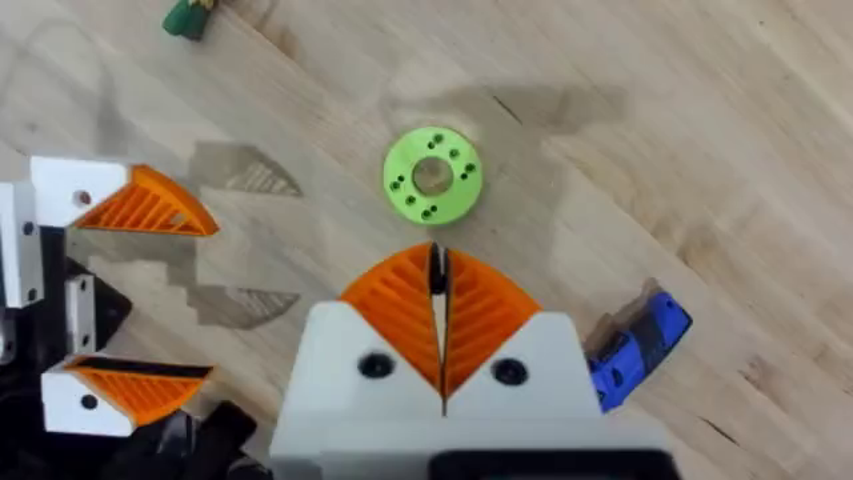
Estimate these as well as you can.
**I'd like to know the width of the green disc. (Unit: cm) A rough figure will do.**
9 cm

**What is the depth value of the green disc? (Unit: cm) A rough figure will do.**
46 cm

